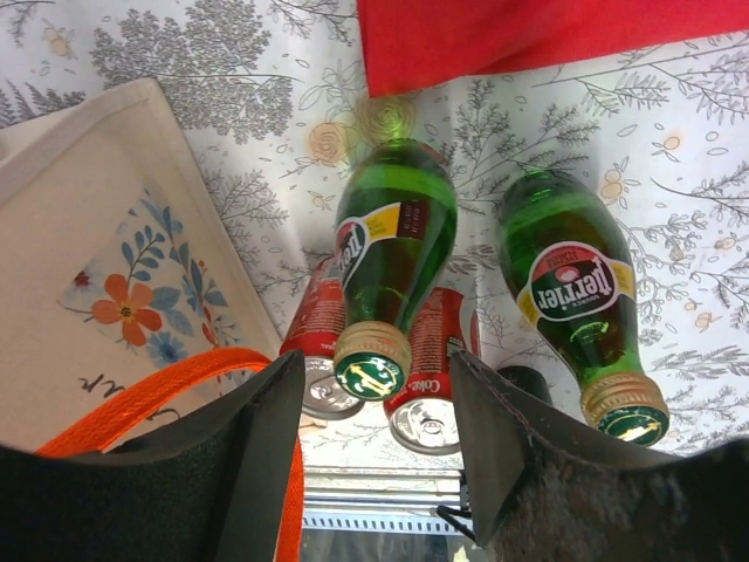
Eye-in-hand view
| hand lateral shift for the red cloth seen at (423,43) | 25 millimeters to the right |
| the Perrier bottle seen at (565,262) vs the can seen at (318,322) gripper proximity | the Perrier bottle |
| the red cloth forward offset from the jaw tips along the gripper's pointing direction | 187 millimeters |
